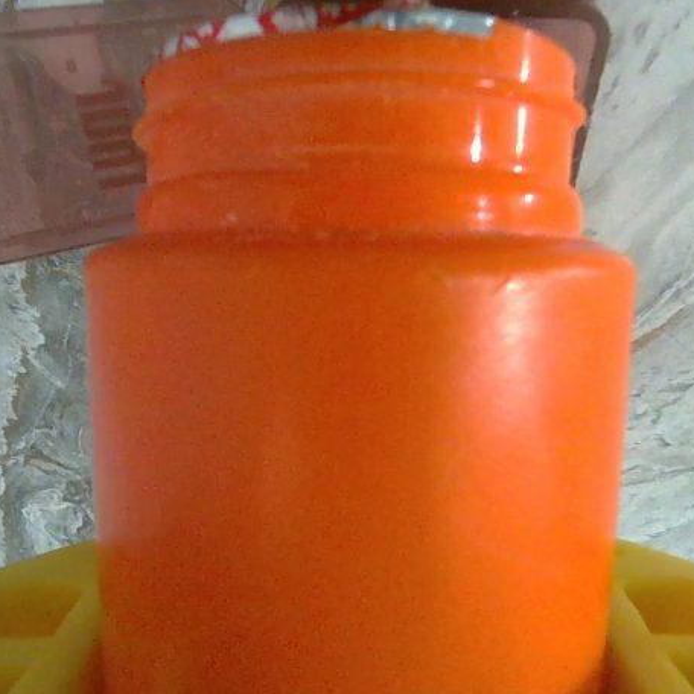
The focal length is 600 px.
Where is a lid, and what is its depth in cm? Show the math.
Pixel: (17, 131)
Endpoints: (54, 8), (73, 247)
Apparent size = √((73 - 54)² + (247 - 8)²) = 240 px
True size ≈ 2.7 cm
Distance from the camera = focal length × true size / apparent size = 600 × 2.7 / 240 = 6.8 cm
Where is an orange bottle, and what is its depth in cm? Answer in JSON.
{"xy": [359, 451], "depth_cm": 4.9}
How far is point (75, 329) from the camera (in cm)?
14.7
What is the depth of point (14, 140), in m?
0.07
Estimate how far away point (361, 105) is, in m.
0.05
